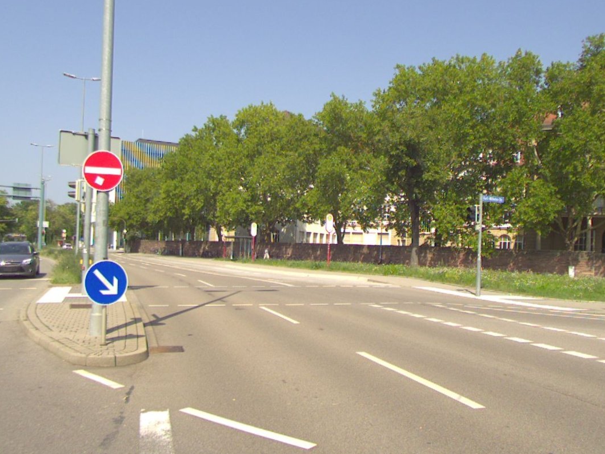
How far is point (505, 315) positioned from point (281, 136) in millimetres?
53590

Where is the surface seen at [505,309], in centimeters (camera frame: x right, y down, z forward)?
(528, 206, 1489)

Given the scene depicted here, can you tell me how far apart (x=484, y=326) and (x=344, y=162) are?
42.9m

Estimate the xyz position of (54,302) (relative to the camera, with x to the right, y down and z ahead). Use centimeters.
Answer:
(-558, 162, 1254)

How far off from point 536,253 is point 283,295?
124ft

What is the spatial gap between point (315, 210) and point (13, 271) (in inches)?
1551

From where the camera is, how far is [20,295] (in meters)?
15.2

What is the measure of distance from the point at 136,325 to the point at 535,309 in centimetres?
1106

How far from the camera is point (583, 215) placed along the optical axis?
4747cm

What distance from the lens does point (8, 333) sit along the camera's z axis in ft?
29.7

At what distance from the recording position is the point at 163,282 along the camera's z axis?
2060cm

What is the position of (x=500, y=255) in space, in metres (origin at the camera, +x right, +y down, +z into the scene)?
(17.23, 2.46, 50.00)

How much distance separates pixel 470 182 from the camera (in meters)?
50.0

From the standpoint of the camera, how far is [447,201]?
180 feet

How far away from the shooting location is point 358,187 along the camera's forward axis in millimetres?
51525

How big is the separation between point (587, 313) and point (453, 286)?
21.3ft

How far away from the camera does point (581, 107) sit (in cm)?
4156

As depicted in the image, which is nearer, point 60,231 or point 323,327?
point 60,231

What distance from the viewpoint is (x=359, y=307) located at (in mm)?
13867

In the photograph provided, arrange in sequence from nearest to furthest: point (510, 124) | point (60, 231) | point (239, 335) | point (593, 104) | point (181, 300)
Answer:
point (60, 231) < point (239, 335) < point (181, 300) < point (593, 104) < point (510, 124)

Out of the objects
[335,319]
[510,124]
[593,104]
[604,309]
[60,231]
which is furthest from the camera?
[510,124]

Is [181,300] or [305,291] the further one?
[305,291]
